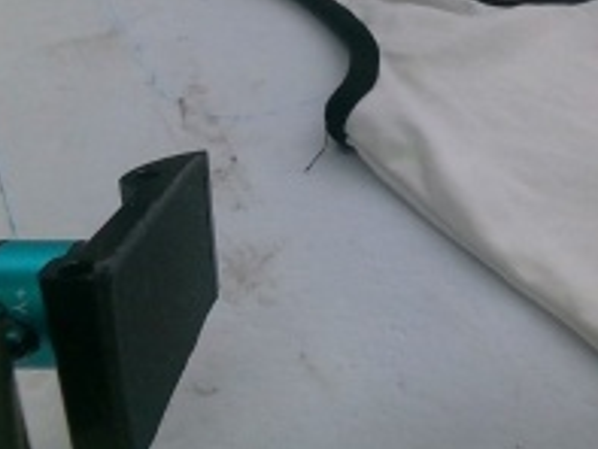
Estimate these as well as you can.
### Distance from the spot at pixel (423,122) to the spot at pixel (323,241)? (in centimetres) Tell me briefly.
5.7 cm

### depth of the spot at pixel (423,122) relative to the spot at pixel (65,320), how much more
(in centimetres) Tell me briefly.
Something like 12.7 cm.

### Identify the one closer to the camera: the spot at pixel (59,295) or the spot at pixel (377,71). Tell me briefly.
The spot at pixel (59,295), it seems.

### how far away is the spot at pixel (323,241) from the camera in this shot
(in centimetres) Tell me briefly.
Somewhere near 17.0 cm.

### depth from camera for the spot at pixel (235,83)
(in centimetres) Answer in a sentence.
It's 22.5 cm away.

